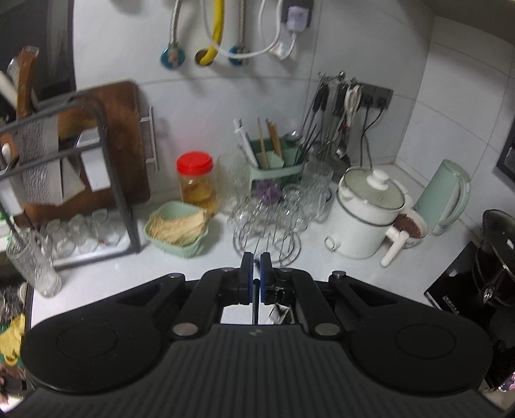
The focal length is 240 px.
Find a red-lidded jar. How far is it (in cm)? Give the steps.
Position in the image: (195, 180)
Endpoints: (193, 151), (198, 206)
Apparent span = sqrt((198 - 193)**2 + (206 - 151)**2) = 55 px
Actual span ~ 14.3 cm
Distance = focal length * actual span / apparent span = 240 * 14.3 / 55 = 62.4 cm
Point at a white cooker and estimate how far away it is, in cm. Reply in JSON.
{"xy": [367, 219], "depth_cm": 50.4}
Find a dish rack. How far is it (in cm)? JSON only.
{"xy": [111, 177], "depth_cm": 40.1}
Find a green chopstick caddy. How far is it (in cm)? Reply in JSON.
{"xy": [277, 167], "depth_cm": 64.6}
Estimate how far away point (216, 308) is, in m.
0.077
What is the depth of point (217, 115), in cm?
59.8
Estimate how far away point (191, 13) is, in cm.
40.0
